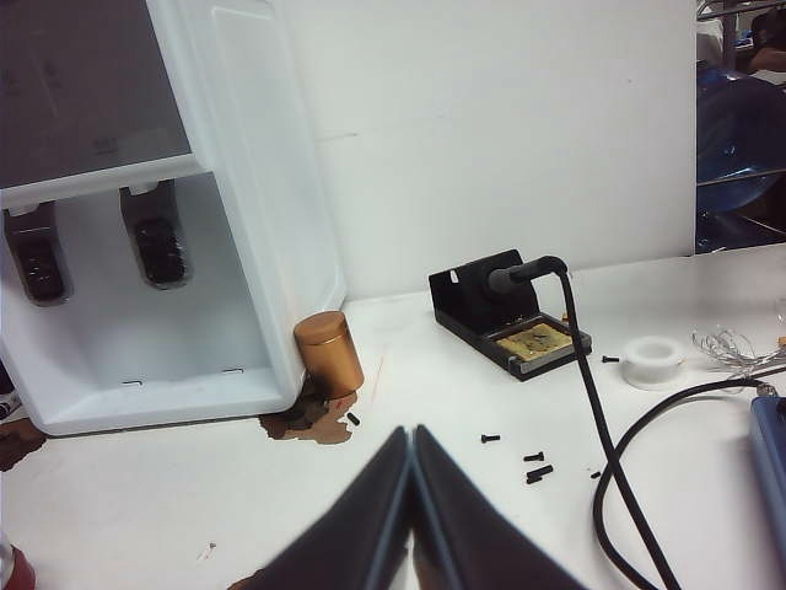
(1) how wide would u say the small copper-coloured cylinder at pixel <323, 337> is
Report lengths in millimeters.
Solution: 46
(2) How much is the distance from the tape roll at pixel <653, 357> to the small copper-coloured cylinder at pixel <323, 337> in millimeters?
Solution: 271
(3) Find the distance between the tape roll at pixel <653, 357> and the camera. Report lengths in millimeters.
Solution: 451
